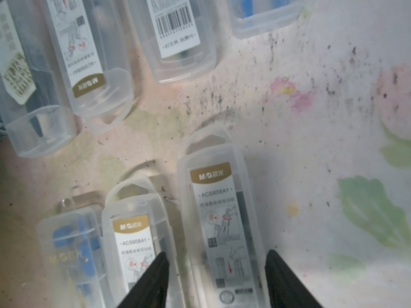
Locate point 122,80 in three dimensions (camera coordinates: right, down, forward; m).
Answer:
(-0.053, -0.044, 0.115)

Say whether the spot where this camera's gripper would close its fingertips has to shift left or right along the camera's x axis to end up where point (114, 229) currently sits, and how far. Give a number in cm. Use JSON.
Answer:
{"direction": "left", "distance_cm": 6.3}

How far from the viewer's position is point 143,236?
0.108 m

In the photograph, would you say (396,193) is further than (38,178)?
No

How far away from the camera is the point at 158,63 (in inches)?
4.22

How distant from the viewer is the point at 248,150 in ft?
0.374

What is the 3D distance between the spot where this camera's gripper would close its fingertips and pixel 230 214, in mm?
24

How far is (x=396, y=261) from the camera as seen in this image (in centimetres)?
9.7

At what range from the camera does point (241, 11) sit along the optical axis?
103mm

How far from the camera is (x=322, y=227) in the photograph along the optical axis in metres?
0.105

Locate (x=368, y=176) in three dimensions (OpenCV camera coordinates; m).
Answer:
(0.100, 0.013, 0.100)

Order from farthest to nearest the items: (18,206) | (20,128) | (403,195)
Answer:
(18,206) > (20,128) > (403,195)

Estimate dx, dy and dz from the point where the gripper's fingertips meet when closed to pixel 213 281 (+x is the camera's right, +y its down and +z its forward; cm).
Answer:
(0.0, 1.6, 0.6)

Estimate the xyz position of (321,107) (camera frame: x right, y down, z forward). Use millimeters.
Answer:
(72, -27, 105)

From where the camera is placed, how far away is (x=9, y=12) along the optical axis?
0.126 meters

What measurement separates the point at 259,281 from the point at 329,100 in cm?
11.0

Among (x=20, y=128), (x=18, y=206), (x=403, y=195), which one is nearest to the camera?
(x=403, y=195)

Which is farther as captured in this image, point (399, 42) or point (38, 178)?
point (38, 178)

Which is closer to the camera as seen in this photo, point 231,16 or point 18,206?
point 231,16

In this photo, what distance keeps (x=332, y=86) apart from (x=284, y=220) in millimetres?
84

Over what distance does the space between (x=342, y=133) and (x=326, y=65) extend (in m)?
0.040

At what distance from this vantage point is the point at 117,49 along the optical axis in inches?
4.59

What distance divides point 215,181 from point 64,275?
0.414 feet

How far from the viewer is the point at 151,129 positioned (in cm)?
12.6

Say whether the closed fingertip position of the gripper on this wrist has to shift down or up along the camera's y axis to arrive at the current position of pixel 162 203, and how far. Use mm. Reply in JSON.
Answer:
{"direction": "up", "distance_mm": 23}

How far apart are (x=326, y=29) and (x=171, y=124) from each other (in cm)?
11.2
